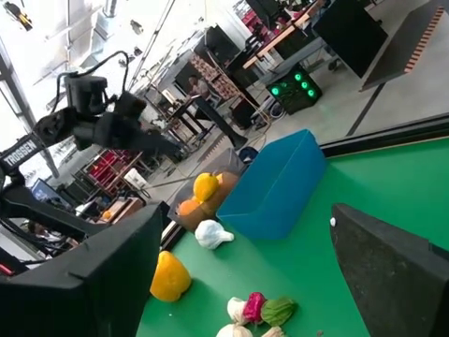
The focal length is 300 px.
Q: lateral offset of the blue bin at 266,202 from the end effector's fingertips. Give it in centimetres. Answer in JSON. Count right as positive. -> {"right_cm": 5.6}
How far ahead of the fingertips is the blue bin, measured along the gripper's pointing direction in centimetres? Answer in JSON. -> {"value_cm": 28.6}
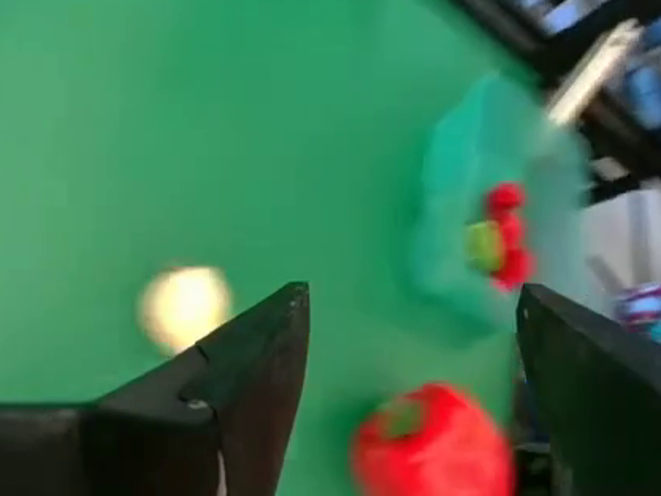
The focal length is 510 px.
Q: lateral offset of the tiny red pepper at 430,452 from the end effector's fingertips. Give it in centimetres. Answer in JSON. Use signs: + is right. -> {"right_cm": 3.2}
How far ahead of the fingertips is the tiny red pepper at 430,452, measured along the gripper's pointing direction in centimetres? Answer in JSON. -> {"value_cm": 12.0}
